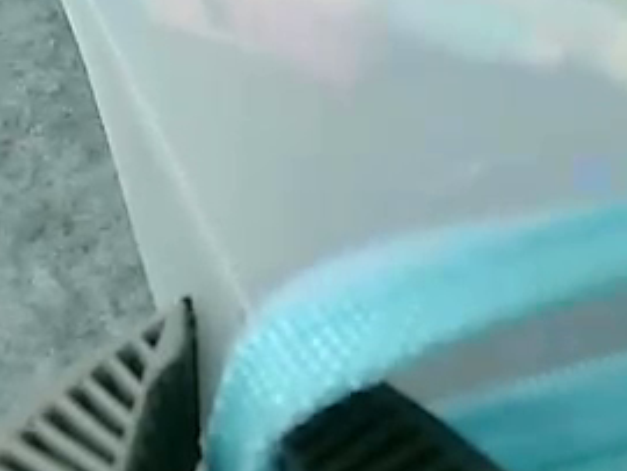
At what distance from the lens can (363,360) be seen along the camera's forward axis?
109 mm

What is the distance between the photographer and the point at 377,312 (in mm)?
109

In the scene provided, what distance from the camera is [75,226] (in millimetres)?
228

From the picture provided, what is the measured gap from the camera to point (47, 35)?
10.10 inches

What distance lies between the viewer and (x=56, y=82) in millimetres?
249

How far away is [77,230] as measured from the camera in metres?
0.227

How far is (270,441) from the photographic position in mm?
108

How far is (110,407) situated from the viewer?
0.110 metres
